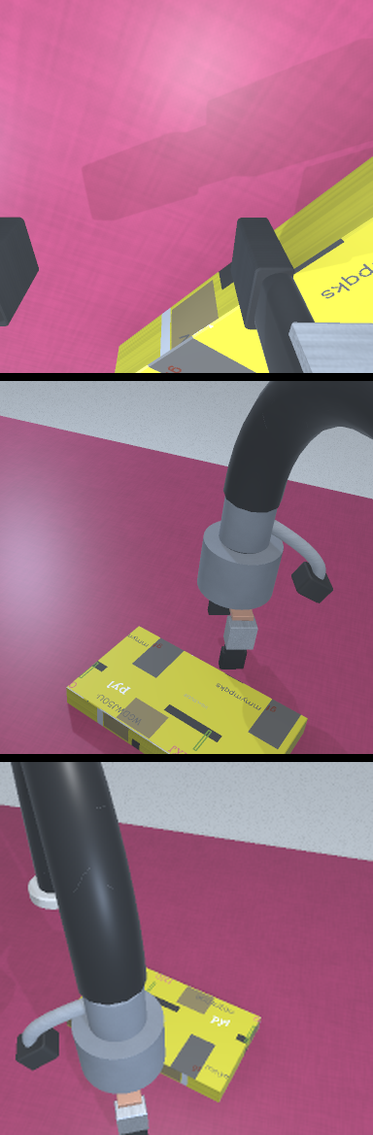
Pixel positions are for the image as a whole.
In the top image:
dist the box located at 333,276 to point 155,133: 8.6 centimeters
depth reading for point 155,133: 10.5 centimeters
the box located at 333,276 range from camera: 11.0 centimeters
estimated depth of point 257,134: 10.7 centimeters
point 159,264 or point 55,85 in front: point 55,85
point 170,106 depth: 10.1 centimeters
